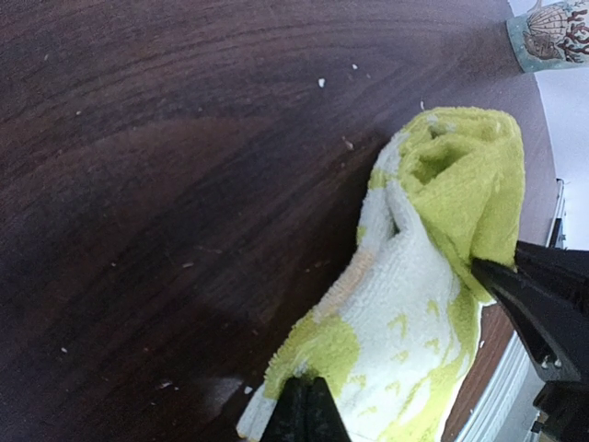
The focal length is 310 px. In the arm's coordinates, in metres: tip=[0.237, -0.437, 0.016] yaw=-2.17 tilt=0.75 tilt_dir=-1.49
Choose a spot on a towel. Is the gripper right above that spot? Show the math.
Towel: pixel (391, 335)
Spot straight below the gripper: (291, 381)
Error right in the image ≈ 0.026 m
Error up in the image ≈ 0.018 m
Image right, in the arm's axes = (cos(yaw), sin(yaw)) = (cos(-2.17), sin(-2.17)) = (-0.564, -0.826)
Image up, in the arm's axes = (-sin(yaw), cos(yaw)) = (0.826, -0.564)
Move = error right × image right + error up × image up = 0.026 × (-0.564, -0.826) + 0.018 × (0.826, -0.564) = (0.000, -0.032) m
New position = tip + move = (0.237, -0.437) + (0.000, -0.032) = (0.237, -0.469) m
Length of the move = √(0.000² + (-0.032)²) = 0.032 m
Lined up (within 0.02 m)? 0.032 ≥ 0.02, so no
